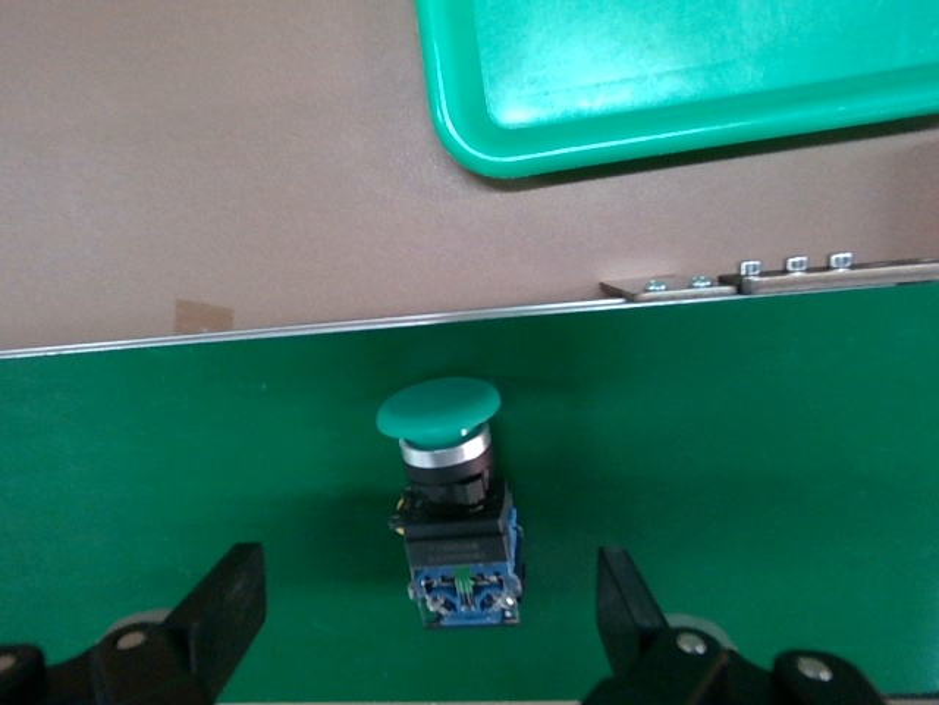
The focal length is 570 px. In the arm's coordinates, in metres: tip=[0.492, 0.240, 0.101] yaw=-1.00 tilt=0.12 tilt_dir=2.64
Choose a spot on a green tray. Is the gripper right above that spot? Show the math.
Green tray: at (543, 84)
Where the gripper would land: (441, 544)
Offset right in the picture ≈ 0.032 m
Offset up in the picture ≈ 0.158 m
Picture right, in the arm's axes = (cos(yaw), sin(yaw)) = (cos(-1.00), sin(-1.00)) = (0.540, -0.841)
Picture up, in the arm's axes = (-sin(yaw), cos(yaw)) = (0.841, 0.540)
Move = offset right × picture right + offset up × picture up = 0.032 × (0.540, -0.841) + 0.158 × (0.841, 0.540) = (0.150, 0.058) m
Goal = tip + move = (0.492, 0.240) + (0.150, 0.058) = (0.642, 0.298) m
Length of the move = √(0.150² + 0.058²) = 0.161 m
Lined up (within 0.02 m)? 0.161 ≥ 0.02, so no
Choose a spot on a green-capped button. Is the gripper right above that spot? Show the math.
Green-capped button: at (437, 411)
Where the gripper would land: (441, 544)
Offset right in the picture ≈ -0.001 m
Offset up in the picture ≈ 0.039 m
Picture right, in the arm's axes = (cos(yaw), sin(yaw)) = (cos(-1.00), sin(-1.00)) = (0.540, -0.841)
Picture up, in the arm's axes = (-sin(yaw), cos(yaw)) = (0.841, 0.540)
Move = offset right × picture right + offset up × picture up = -0.001 × (0.540, -0.841) + 0.039 × (0.841, 0.540) = (0.032, 0.022) m
Goal = tip + move = (0.492, 0.240) + (0.032, 0.022) = (0.524, 0.262) m
Length of the move = √(0.032² + 0.022²) = 0.039 m
Lined up (within 0.02 m)? 0.039 ≥ 0.02, so no
